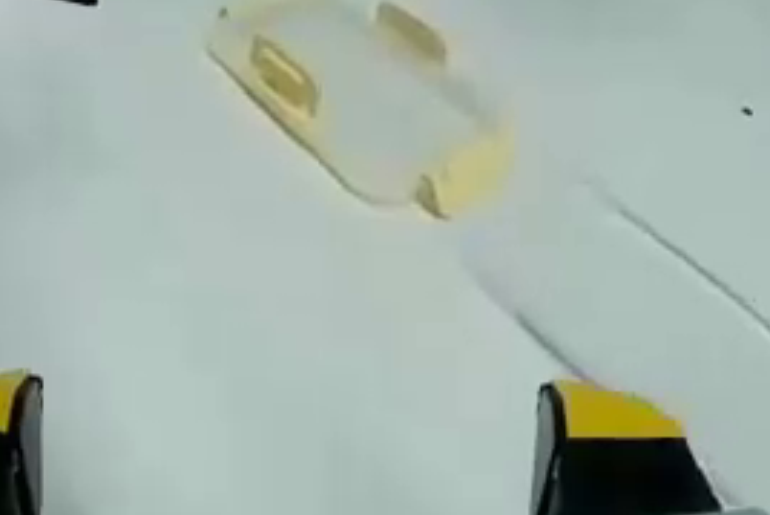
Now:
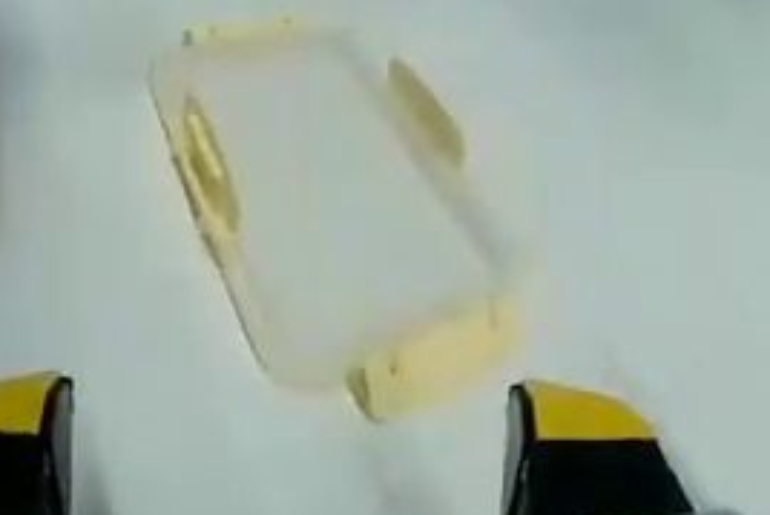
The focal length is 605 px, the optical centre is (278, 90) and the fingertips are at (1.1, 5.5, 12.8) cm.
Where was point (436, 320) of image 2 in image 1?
[462, 146]
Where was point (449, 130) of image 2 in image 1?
[434, 42]
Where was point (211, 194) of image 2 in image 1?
[293, 96]
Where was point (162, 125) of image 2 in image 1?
[226, 71]
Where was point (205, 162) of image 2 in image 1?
[285, 76]
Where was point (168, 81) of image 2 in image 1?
[223, 41]
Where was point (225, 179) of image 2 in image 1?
[306, 82]
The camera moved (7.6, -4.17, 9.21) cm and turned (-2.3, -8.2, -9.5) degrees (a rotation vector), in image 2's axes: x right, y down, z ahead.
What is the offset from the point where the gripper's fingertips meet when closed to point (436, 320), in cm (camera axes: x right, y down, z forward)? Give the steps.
Match in image 1: (462, 146)
Lens distortion: too large to triangulate
Depth by eye ≈ 20.2 cm
Right of the camera ≈ 5.7 cm
Down from the camera ≈ 8.3 cm
From the fingertips = (right, down, depth) - fingertips = (5.7, 8.3, 20.2) - (1.1, 5.5, 12.8) = (4.6, 2.8, 7.4) cm
Would the fingertips close on that exact spot? no
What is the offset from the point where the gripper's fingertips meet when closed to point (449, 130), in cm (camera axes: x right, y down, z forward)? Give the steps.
Match in image 1: (434, 42)
Lens distortion: small
Corrected for the turn = (434, 42) rotated by (2.3, 8.2, 9.5) degrees = (539, 50)
Disparity in x = 539 - 449 = 90 px
Pixels from centre = 539 - 278 = 261 px
Depth = (focal length × move right - pixels from centre × move ahead) / disparity = (605 × 7.6 - 261 × 9.21) / 90 = (4598 - 2403.81) / 90 = 2194.19 / 90 = 24.4 cm
Right of the camera ≈ 7.1 cm
Down from the camera ≈ 1.7 cm
From the fingertips = (right, down, depth) - fingertips = (7.1, 1.7, 24.4) - (1.1, 5.5, 12.8) = (6.0, -3.8, 11.6) cm
Would the fingertips close on that exact spot? no
